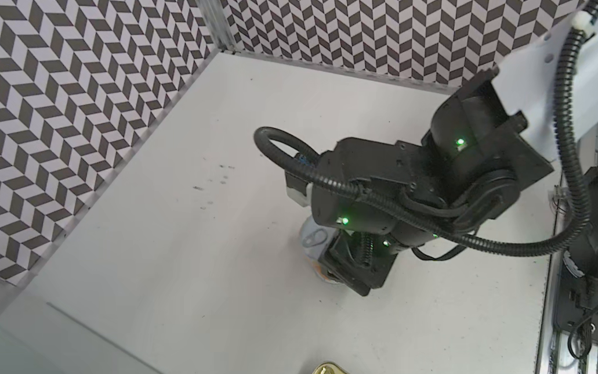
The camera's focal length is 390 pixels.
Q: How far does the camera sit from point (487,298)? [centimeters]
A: 46.0 centimeters.
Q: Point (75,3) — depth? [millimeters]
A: 652 millimeters.
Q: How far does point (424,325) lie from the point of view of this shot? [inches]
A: 18.1 inches.
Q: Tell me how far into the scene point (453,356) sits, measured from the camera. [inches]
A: 17.1 inches.
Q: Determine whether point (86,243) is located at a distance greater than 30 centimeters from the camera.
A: Yes.
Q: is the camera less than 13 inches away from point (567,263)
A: No.
